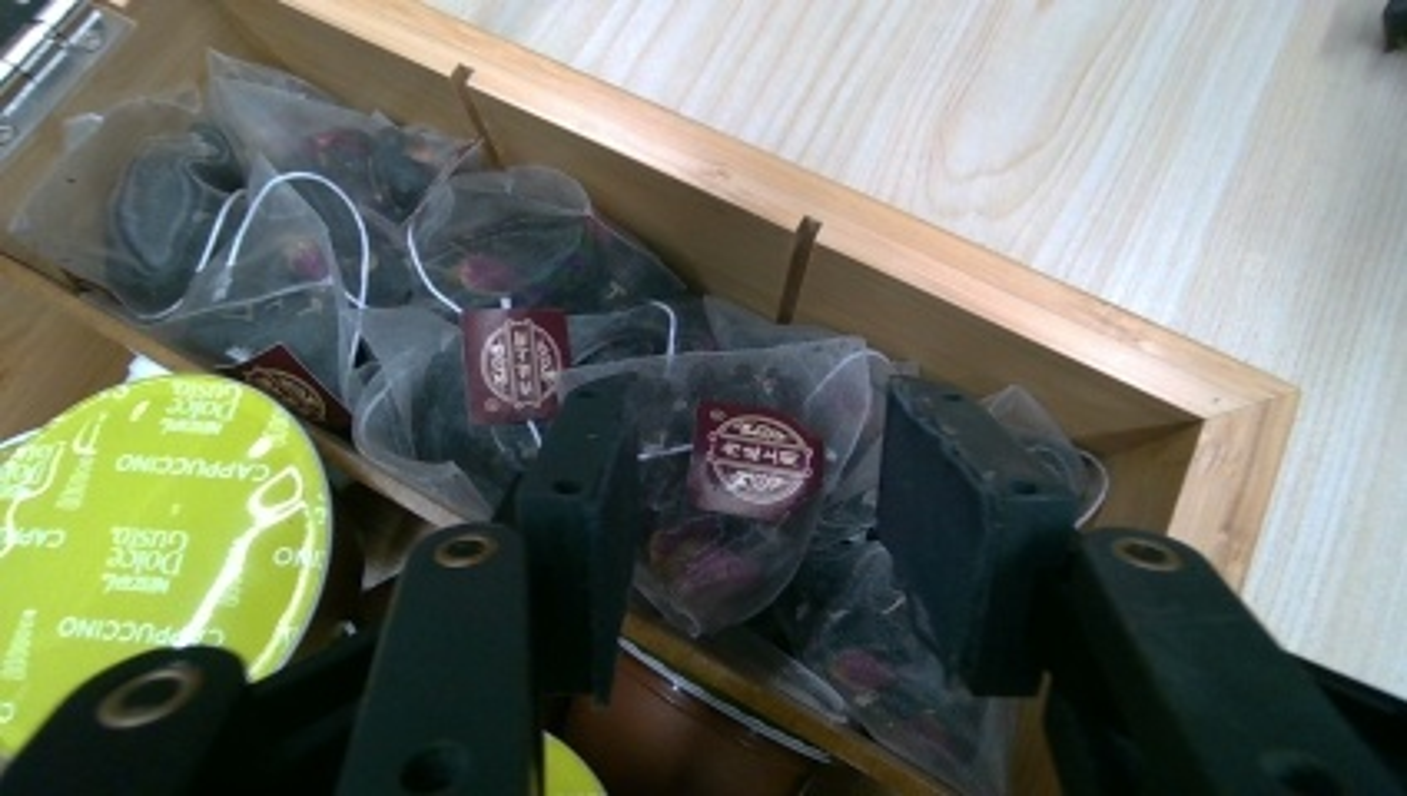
Input: Estimate the camera-relative 3D coordinates of the dark red tag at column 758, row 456. Units: cm. Axes: x forward, y left, z up.
Output: [11.2, -0.8, -0.9]
Input: With axes x forward, y left, z up, give the vector in cm that goes from the camera to the lime-green foil lid.
Output: [10.0, 7.5, -1.3]
